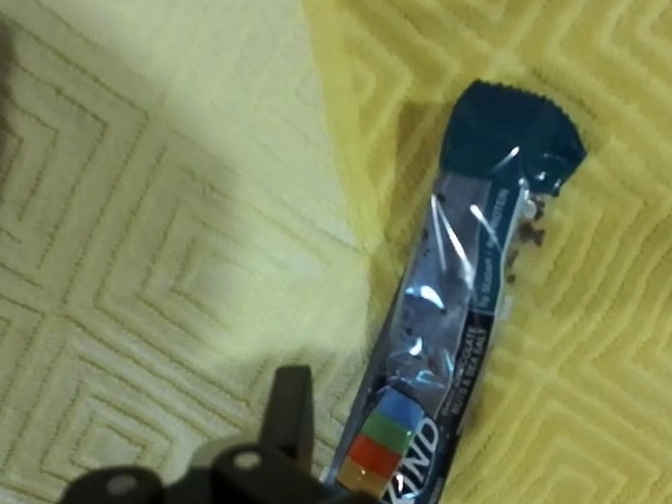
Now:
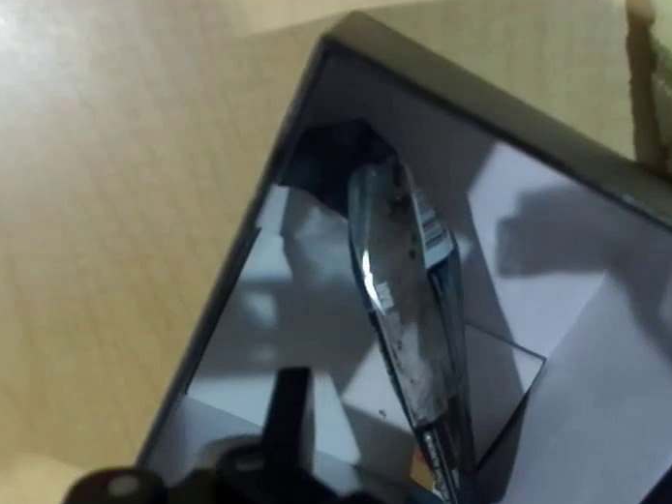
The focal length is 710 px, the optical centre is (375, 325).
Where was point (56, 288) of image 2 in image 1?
out of view
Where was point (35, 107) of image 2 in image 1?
out of view
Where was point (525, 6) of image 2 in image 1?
out of view
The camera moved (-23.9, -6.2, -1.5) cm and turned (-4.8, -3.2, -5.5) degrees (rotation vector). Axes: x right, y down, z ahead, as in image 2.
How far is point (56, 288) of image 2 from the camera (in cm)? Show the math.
In image 1: out of view, so can't triangulate
Depth by eye ≈ 25.8 cm
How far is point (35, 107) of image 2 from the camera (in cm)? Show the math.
In image 1: out of view, so can't triangulate
Depth by eye ≈ 22.9 cm
